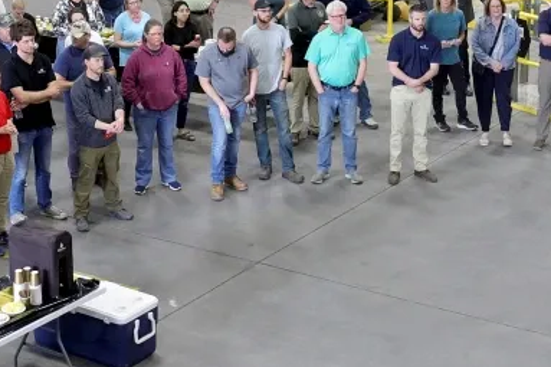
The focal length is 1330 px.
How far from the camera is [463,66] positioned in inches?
548

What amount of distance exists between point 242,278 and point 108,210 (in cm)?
187

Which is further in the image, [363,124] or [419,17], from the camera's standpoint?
[363,124]

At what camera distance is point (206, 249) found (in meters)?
11.3

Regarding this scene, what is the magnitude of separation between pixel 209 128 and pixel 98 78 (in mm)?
3237

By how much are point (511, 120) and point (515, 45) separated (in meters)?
1.48

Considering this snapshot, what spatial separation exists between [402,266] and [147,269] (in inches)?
81.6

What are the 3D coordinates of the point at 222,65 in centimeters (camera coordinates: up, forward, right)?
(109, 1226, -49)

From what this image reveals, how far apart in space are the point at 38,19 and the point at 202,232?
16.5 feet

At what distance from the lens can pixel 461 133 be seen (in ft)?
46.5

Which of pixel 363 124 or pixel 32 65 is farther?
pixel 363 124

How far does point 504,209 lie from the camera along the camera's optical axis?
39.7ft

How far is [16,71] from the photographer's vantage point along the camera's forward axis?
11.2 meters

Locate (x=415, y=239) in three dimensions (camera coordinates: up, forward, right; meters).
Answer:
(-0.48, 11.46, 1.20)

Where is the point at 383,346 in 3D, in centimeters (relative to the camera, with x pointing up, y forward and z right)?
(-116, 956, 77)

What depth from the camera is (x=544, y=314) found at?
1002 centimetres

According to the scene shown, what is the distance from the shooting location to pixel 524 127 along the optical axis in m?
14.4

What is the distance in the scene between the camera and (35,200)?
40.6ft

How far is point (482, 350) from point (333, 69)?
382cm

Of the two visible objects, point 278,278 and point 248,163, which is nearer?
point 278,278

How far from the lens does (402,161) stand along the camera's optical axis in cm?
1328
